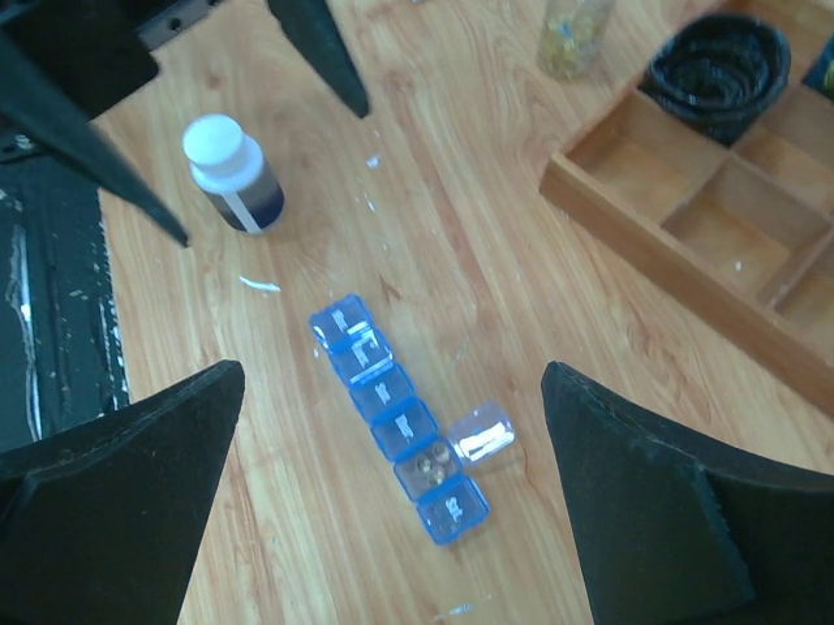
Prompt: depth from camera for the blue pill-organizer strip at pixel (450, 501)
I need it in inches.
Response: 12.1 inches

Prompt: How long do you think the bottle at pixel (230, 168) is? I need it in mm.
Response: 89 millimeters

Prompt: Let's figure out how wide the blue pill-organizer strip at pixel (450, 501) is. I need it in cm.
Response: 3.9 centimeters

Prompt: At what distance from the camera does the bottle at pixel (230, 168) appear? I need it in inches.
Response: 13.0 inches

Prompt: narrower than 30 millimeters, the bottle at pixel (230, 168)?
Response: No

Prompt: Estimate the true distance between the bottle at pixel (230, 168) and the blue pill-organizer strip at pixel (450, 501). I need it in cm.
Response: 25.4 centimeters

